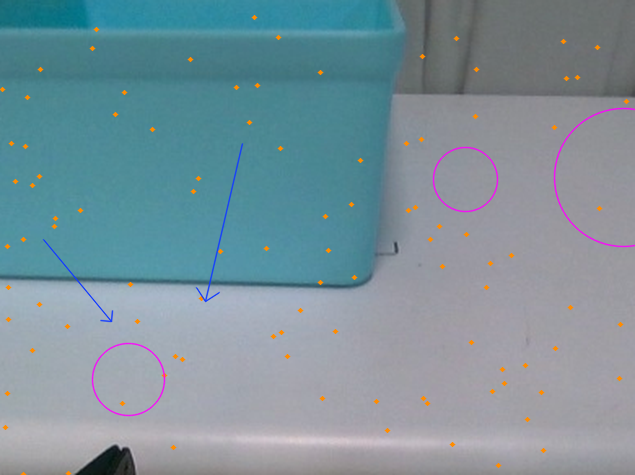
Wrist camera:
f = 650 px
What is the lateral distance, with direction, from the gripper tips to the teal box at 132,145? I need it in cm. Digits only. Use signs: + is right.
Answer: -8.9
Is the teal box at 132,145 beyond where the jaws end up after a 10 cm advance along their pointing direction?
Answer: yes
